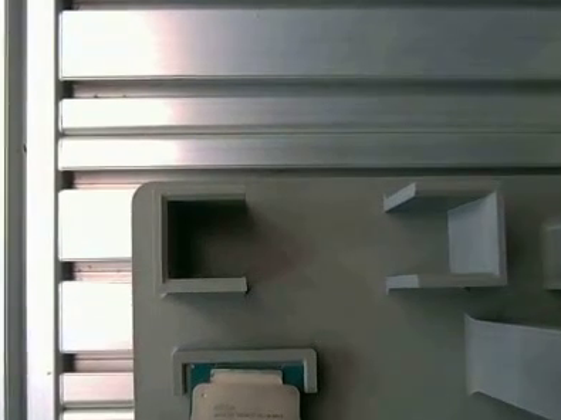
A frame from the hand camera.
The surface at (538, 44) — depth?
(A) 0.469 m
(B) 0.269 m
B
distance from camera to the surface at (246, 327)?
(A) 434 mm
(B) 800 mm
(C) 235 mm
C
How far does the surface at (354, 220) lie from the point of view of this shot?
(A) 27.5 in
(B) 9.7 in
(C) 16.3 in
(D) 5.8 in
B
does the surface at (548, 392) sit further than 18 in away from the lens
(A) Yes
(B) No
B
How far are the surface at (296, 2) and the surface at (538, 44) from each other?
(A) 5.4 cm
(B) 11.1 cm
B
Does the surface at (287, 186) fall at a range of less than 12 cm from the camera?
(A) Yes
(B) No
B
